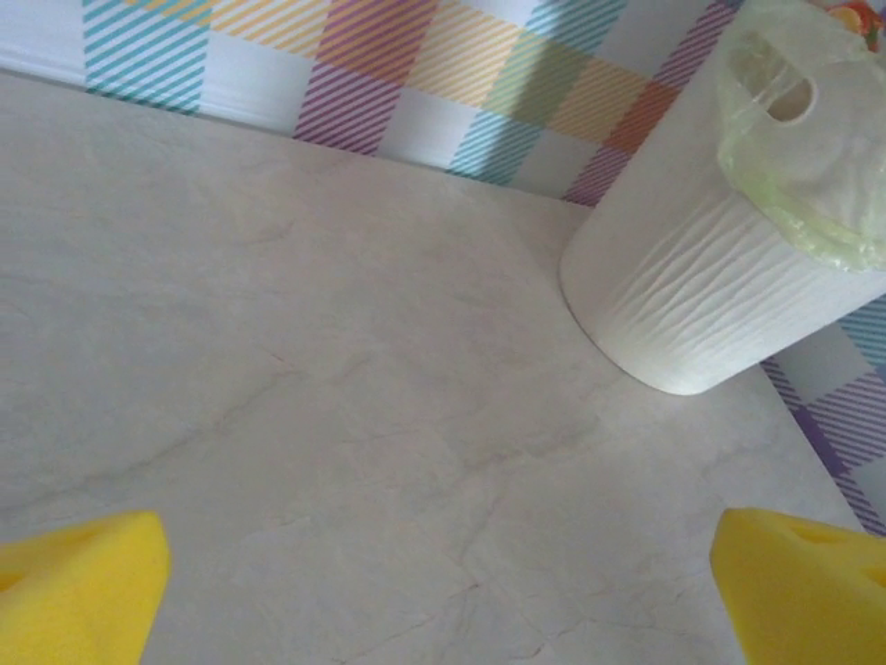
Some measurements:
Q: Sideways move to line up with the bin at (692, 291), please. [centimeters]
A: 21.4 centimeters right.
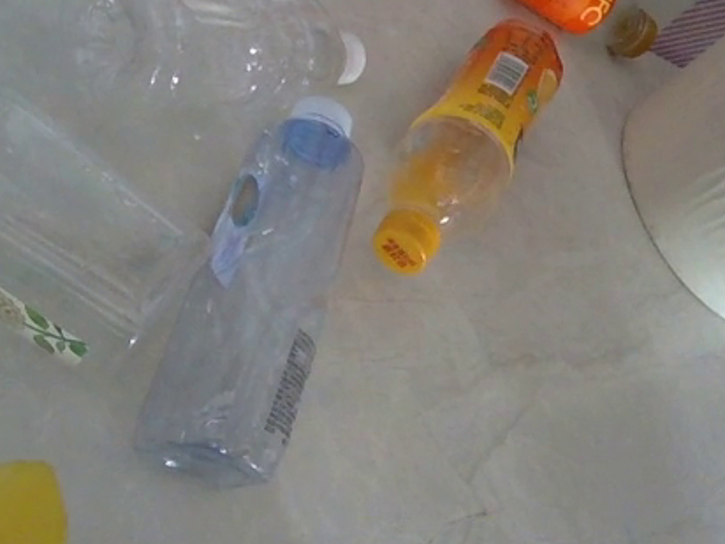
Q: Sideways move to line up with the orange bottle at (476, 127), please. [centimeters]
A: 3.9 centimeters right.
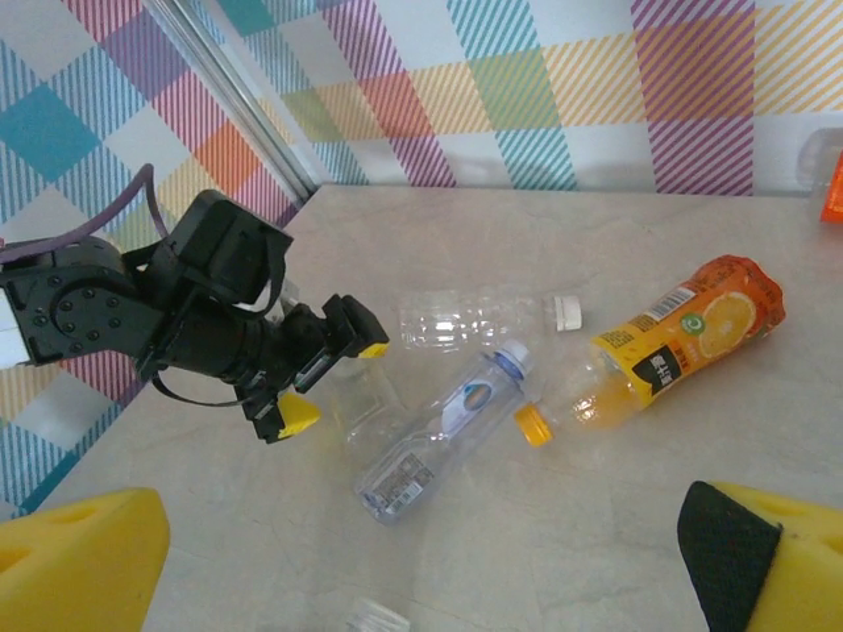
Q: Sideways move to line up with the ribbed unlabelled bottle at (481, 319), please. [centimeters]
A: 5.5 centimeters right.
